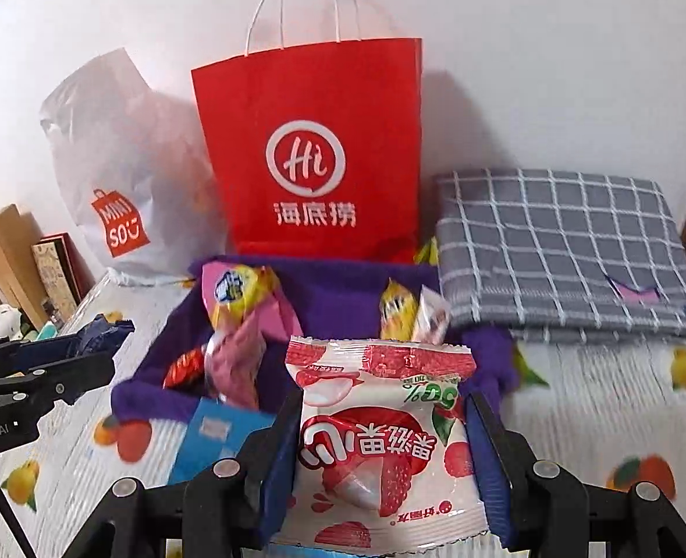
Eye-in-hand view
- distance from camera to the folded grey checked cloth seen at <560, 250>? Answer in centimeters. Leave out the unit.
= 34.8
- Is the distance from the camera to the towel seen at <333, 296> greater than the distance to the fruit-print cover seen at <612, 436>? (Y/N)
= Y
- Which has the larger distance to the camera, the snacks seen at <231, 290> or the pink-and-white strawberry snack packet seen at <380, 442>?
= snacks
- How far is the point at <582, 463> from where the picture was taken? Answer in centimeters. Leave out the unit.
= 21.6
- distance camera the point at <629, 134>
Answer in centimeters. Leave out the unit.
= 34.6
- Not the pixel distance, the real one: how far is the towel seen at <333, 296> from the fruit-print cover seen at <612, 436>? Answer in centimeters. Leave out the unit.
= 32.5
